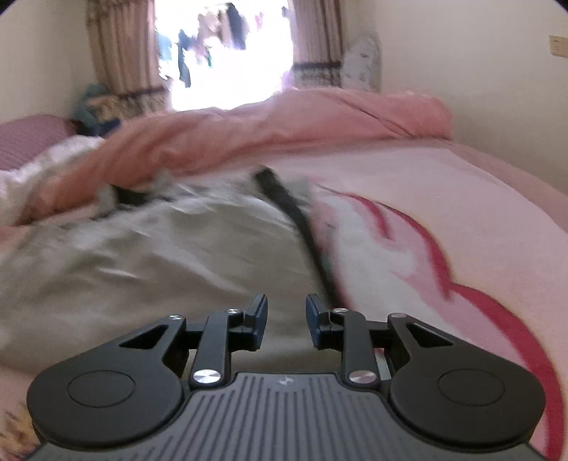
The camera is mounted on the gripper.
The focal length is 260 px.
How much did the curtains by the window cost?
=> I can't tell the price of the curtains from a photo.
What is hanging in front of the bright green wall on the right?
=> The wall on the right is whitish, not green.
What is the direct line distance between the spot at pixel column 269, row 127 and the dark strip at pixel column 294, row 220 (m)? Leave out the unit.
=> 0.501
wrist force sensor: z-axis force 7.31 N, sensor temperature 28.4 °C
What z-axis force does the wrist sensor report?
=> The wrist sensor reports a z-axis force of 7.31 N.
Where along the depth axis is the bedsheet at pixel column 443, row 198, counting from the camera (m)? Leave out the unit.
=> 0.325
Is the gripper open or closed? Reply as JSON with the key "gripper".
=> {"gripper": "open"}
